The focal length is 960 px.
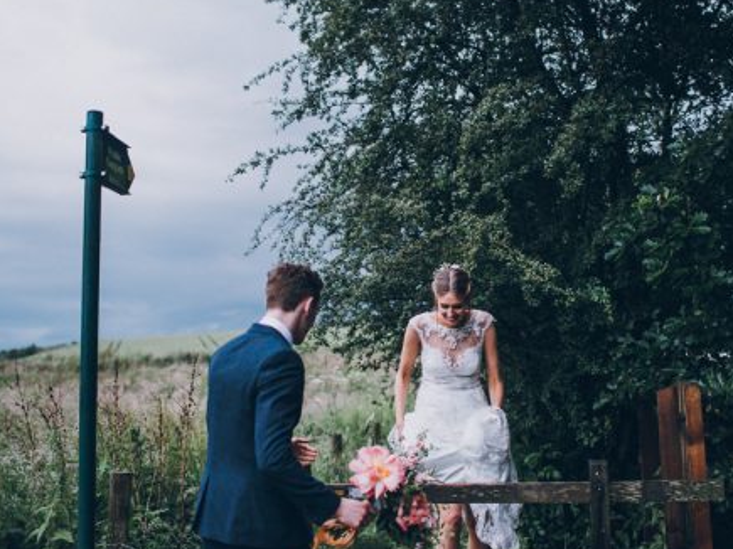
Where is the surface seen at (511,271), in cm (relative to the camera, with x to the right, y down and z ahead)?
(132, -2, 868)

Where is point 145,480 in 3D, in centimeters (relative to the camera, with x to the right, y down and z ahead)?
(-186, 174, 819)

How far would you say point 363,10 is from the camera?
965cm

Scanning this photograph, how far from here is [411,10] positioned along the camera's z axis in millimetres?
9329

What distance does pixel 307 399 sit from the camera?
15.3 metres

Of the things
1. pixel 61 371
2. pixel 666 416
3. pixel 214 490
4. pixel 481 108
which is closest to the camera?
pixel 214 490

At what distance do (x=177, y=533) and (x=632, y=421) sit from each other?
473 cm

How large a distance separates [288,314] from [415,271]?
5038mm

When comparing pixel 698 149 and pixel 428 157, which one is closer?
pixel 698 149

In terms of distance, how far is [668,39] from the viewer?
9.04 m

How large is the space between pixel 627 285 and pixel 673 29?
253 centimetres

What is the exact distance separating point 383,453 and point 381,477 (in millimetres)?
124

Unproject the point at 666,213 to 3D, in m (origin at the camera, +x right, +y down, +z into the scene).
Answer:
(2.40, -0.49, 7.55)

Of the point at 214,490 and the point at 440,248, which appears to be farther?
the point at 440,248

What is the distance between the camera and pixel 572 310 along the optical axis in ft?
28.8

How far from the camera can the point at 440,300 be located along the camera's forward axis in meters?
6.79

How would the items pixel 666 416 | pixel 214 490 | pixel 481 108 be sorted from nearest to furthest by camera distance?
pixel 214 490 < pixel 666 416 < pixel 481 108

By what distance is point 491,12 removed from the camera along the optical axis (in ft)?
30.9

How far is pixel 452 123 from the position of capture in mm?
9210

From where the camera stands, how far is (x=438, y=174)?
9137 millimetres

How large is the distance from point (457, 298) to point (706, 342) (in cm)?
226

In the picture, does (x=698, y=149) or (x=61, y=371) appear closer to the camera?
(x=698, y=149)

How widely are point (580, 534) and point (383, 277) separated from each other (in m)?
3.18
